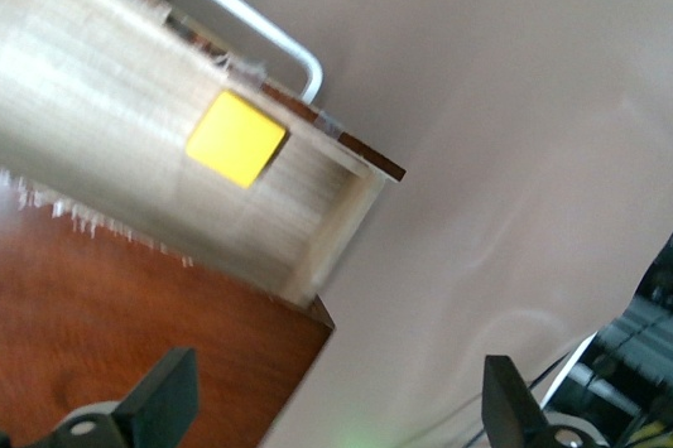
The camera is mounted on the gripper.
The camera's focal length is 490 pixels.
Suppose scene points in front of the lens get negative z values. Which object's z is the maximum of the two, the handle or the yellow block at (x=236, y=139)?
The yellow block
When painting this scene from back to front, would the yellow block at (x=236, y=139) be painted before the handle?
No
